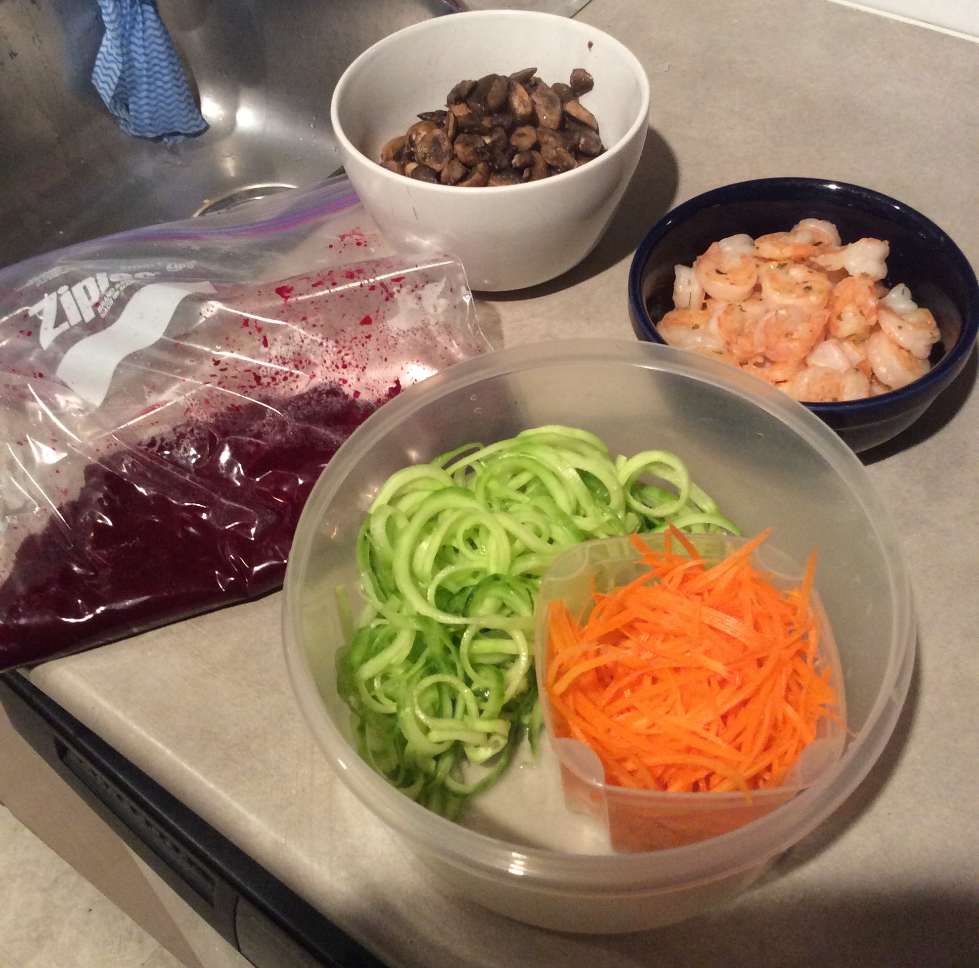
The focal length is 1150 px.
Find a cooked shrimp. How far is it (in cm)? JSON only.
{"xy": [827, 385], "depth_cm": 49.6}
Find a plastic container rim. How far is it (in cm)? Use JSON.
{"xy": [650, 862], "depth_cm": 36.6}
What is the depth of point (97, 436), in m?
0.518
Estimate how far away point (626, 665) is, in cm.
44.3
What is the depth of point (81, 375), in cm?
52.4
